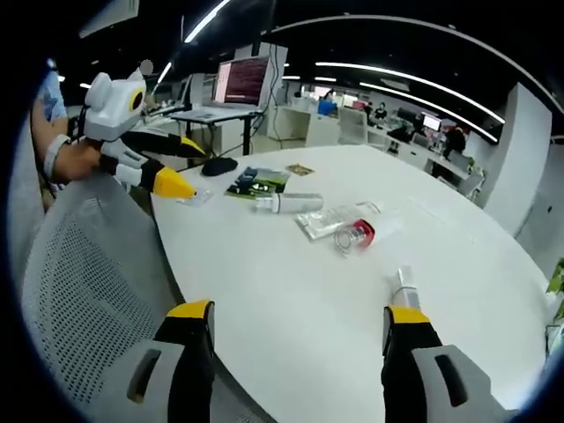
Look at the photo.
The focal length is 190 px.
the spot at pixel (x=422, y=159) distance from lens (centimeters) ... 175.3
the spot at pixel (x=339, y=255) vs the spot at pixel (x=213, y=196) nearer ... spot at pixel (x=339, y=255)
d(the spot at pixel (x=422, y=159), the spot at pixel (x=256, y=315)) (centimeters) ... 238.5
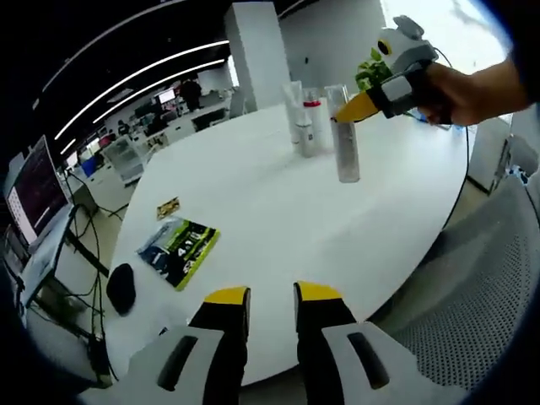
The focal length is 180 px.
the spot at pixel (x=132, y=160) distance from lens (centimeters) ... 137.4
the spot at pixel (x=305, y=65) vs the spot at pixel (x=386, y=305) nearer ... spot at pixel (x=386, y=305)
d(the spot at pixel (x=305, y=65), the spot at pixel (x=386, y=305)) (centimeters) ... 363.9
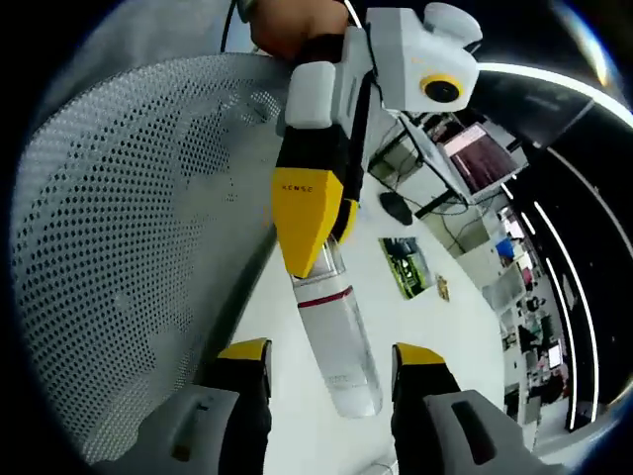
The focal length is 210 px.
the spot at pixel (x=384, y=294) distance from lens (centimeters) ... 29.4
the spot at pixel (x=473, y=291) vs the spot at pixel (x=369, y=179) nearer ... spot at pixel (x=369, y=179)
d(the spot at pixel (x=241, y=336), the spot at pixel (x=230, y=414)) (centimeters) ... 12.5
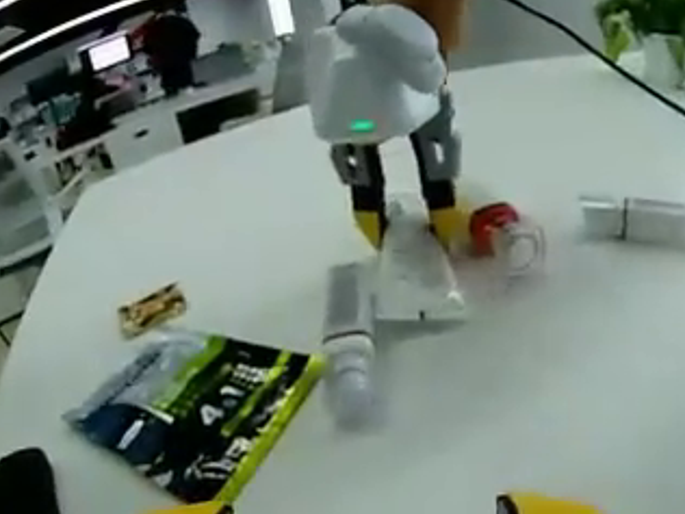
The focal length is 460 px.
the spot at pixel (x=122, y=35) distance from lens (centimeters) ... 419.8
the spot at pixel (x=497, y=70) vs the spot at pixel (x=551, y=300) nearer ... spot at pixel (x=551, y=300)
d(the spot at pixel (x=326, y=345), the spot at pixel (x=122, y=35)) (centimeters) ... 524.9
